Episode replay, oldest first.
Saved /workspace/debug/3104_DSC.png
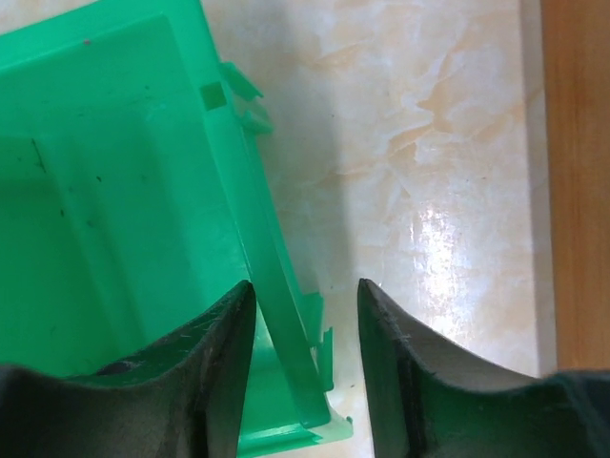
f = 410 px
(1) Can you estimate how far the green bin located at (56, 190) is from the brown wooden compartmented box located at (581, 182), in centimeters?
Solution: A string stretched from the brown wooden compartmented box located at (581, 182) to the green bin located at (56, 190) would measure 23.2 cm.
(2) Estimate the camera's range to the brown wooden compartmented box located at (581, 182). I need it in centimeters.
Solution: The brown wooden compartmented box located at (581, 182) is at a depth of 16.0 cm.
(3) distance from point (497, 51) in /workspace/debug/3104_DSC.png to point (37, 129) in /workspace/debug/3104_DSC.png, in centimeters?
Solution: Straight-line distance, point (497, 51) in /workspace/debug/3104_DSC.png to point (37, 129) in /workspace/debug/3104_DSC.png: 20.5 cm.
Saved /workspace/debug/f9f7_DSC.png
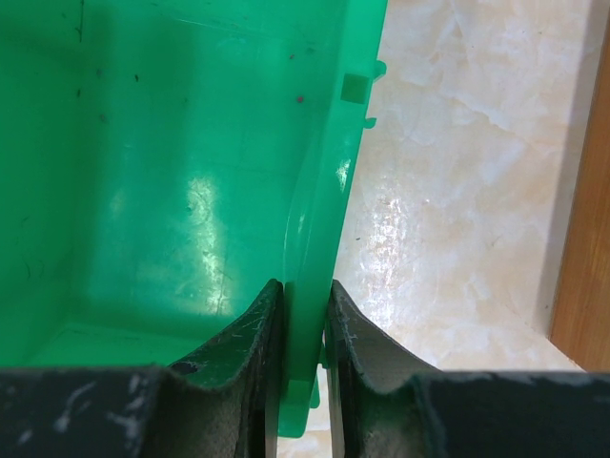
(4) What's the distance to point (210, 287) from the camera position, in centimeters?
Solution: Point (210, 287) has a depth from the camera of 19.9 cm.
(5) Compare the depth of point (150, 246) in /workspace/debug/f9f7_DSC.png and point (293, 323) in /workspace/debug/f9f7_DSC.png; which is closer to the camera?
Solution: Of point (150, 246) in /workspace/debug/f9f7_DSC.png and point (293, 323) in /workspace/debug/f9f7_DSC.png, nearest the camera position is point (293, 323) in /workspace/debug/f9f7_DSC.png.
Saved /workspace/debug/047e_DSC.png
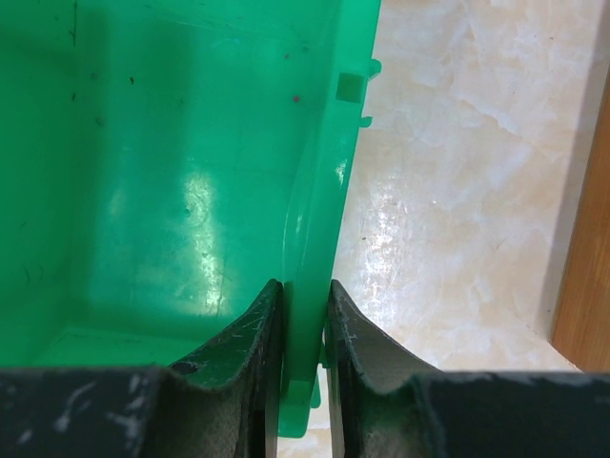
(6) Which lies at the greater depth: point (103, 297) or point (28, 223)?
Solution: Between point (103, 297) and point (28, 223), the more distant from the lens is point (103, 297).
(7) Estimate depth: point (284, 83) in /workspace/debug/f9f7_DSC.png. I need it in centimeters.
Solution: The image puts point (284, 83) in /workspace/debug/f9f7_DSC.png at a depth of 17.9 cm.
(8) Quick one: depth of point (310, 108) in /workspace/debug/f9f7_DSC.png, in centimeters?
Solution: Point (310, 108) in /workspace/debug/f9f7_DSC.png has a depth from the camera of 18.1 cm.
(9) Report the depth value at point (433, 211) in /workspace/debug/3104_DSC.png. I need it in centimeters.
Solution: The z-distance from the camera to point (433, 211) in /workspace/debug/3104_DSC.png is 19.4 cm.
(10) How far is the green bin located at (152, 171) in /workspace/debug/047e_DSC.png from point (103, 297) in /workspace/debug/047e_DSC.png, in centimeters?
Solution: distance from the green bin located at (152, 171) in /workspace/debug/047e_DSC.png to point (103, 297) in /workspace/debug/047e_DSC.png is roughly 6.4 cm
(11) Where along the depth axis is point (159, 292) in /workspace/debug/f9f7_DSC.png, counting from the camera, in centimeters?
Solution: The distance from the camera to point (159, 292) in /workspace/debug/f9f7_DSC.png is 19.8 cm.
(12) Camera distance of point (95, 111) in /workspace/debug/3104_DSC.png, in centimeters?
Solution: The range from the camera to point (95, 111) in /workspace/debug/3104_DSC.png is 18.1 cm.
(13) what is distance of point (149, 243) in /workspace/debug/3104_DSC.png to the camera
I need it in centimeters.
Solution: From the lens, point (149, 243) in /workspace/debug/3104_DSC.png is about 20.7 cm away.
